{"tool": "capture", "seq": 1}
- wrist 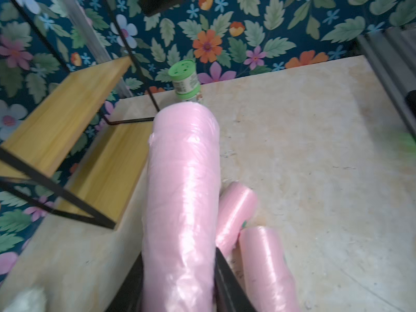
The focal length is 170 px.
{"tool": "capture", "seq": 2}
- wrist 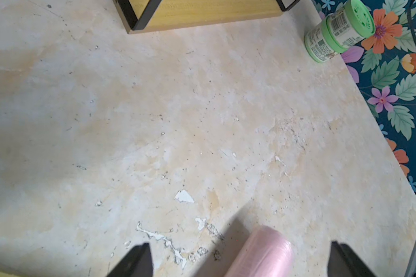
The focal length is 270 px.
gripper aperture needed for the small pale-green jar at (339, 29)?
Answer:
Roughly 3.1 inches.
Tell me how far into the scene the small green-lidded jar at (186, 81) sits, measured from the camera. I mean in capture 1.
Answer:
16.5 inches or so.
